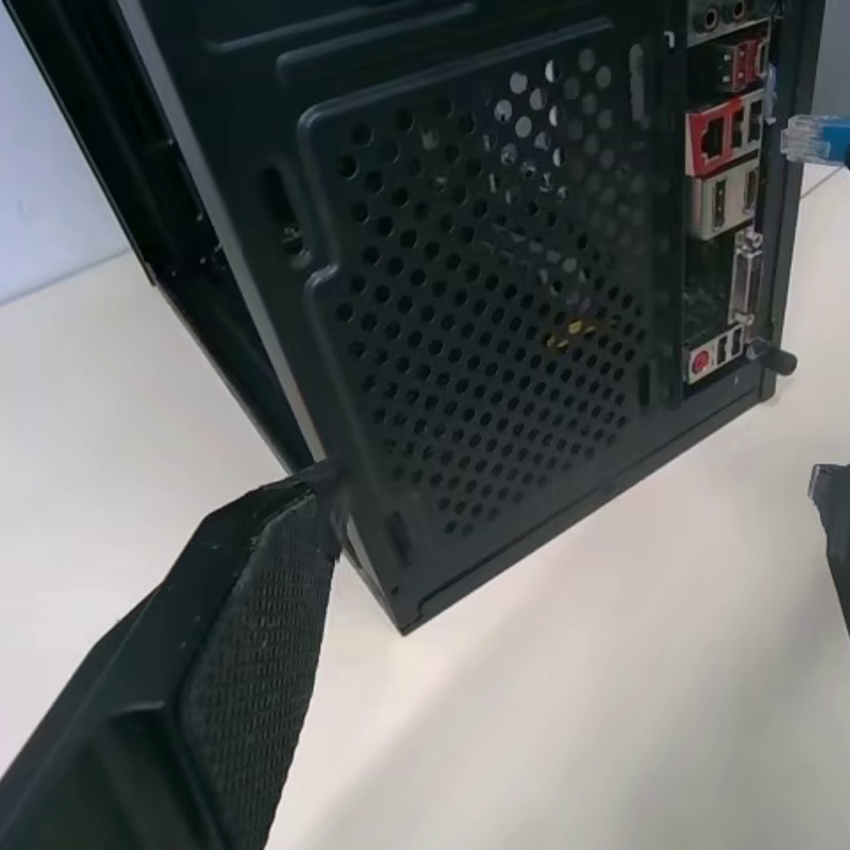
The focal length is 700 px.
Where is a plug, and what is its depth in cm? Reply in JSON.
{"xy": [822, 128], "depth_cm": 18.8}
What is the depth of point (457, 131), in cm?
16.5
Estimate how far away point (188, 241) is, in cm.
46.1
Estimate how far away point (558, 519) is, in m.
0.26
